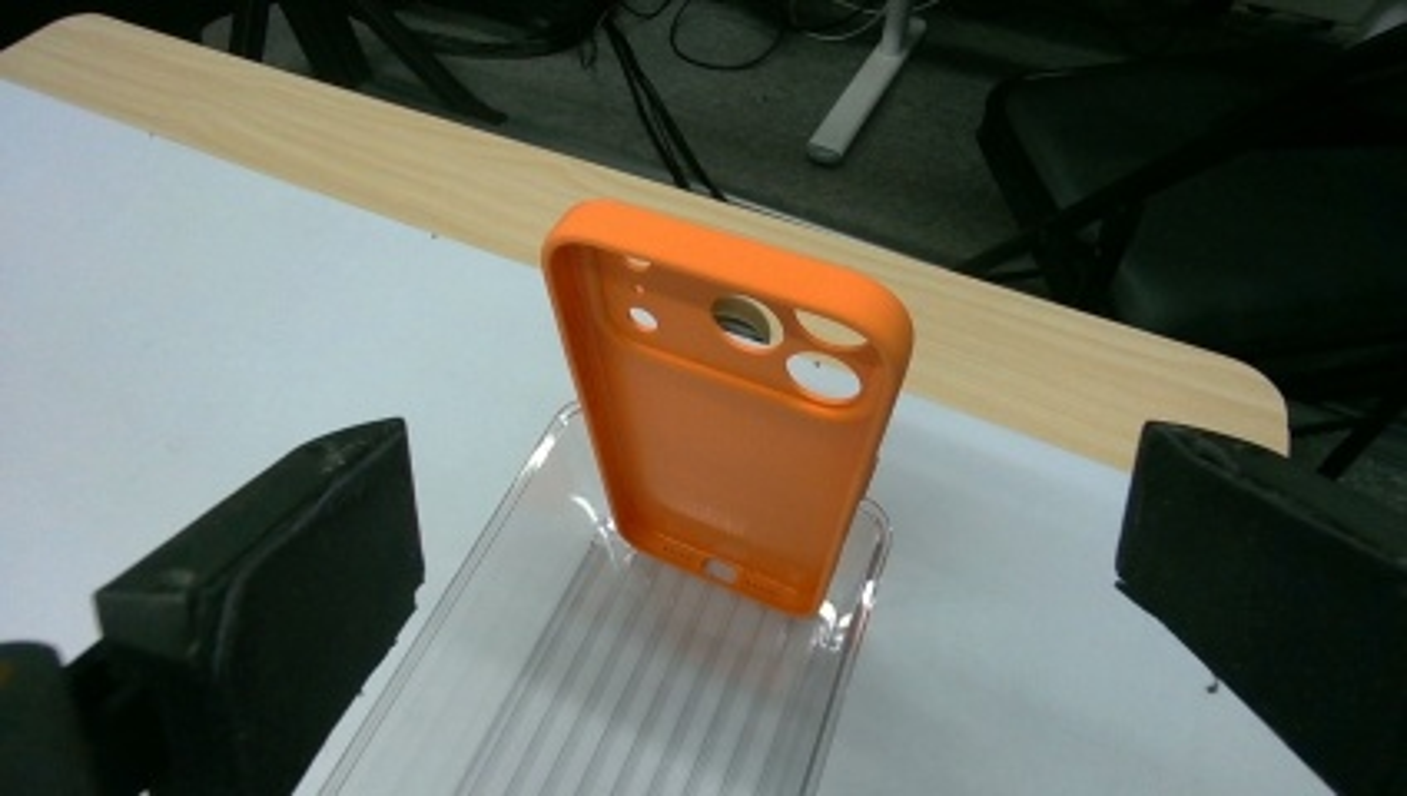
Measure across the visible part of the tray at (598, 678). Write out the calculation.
Real span ~ 13.8 cm
Edges: (445, 597), (833, 722)
Apparent span = sqrt((833 - 445)**2 + (722 - 597)**2) = 408 px
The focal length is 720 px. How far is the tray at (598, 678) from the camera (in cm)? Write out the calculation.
Distance = focal length * real span / apparent span = 720 * 13.8 / 408 = 24.4 cm
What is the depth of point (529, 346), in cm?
31.6
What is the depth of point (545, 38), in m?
1.539
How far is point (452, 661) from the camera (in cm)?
24.3
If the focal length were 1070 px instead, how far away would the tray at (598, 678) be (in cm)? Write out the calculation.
Distance = focal length * real span / apparent span = 1070 * 13.8 / 408 = 36.2 cm
